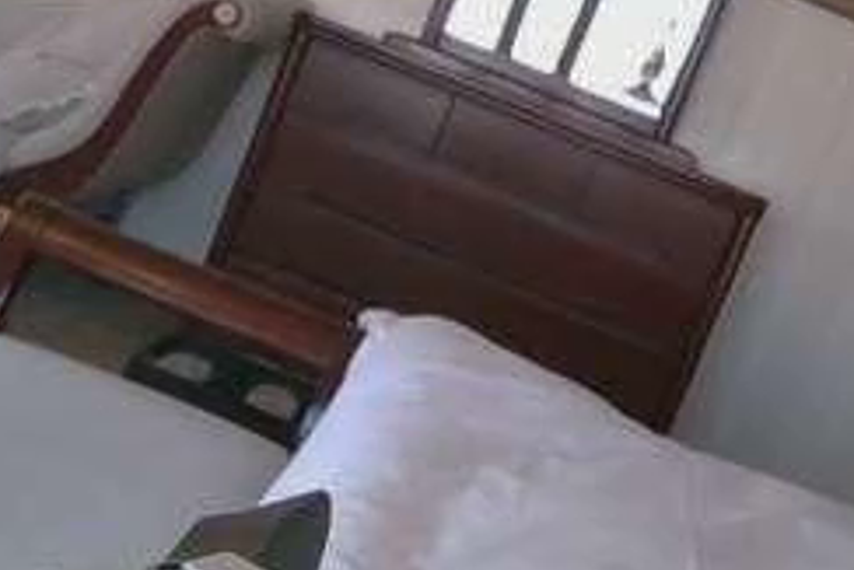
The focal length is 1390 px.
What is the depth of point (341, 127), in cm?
315.2
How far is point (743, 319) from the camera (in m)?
3.67
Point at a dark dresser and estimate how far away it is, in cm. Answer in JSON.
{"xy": [414, 183], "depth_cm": 316.4}
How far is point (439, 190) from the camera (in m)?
3.17
